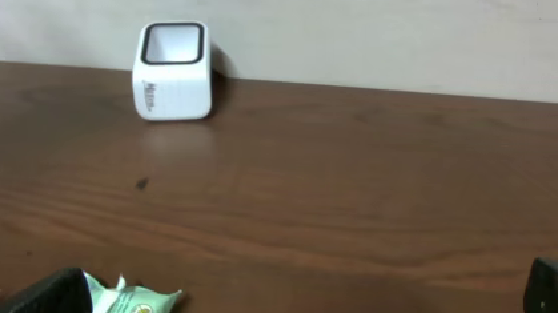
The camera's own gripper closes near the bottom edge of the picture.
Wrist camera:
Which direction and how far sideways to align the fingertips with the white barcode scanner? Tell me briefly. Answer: 5.8 inches to the left, more or less.
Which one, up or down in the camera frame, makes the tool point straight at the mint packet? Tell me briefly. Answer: Down, in the camera frame.
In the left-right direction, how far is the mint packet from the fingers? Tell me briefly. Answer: Close to 3.9 inches to the left.
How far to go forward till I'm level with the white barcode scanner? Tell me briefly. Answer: 15.9 inches.
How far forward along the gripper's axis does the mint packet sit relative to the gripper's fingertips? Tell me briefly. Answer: About 4.6 inches.
